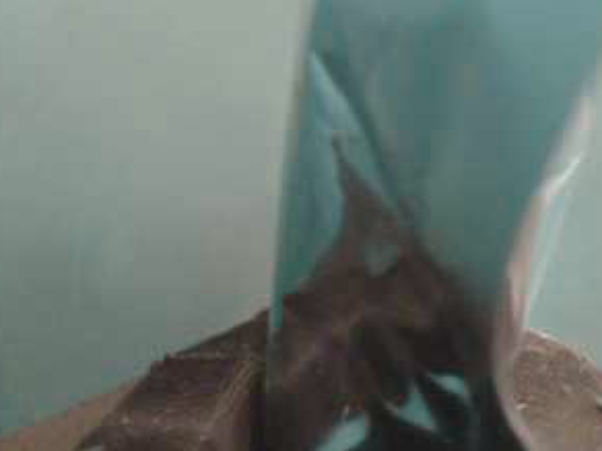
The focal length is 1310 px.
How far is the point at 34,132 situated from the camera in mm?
168

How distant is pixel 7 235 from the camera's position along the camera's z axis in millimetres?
162

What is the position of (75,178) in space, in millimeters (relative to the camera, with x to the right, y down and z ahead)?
(-28, -6, 166)

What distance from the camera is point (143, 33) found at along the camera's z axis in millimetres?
176

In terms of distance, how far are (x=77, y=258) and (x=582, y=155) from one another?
0.069 metres

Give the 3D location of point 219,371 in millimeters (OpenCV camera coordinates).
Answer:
(-7, 13, 121)

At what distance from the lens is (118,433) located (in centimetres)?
10.3

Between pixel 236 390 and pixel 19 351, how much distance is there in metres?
0.048

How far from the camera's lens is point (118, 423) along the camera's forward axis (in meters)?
0.106

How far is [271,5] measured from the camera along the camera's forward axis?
0.591 feet

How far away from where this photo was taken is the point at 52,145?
0.550 feet

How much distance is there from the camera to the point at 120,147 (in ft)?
0.552

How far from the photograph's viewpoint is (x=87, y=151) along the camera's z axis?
168 millimetres

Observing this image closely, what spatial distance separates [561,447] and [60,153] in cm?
9.0

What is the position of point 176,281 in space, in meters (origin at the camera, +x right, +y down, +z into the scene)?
(-0.015, 0.007, 0.161)
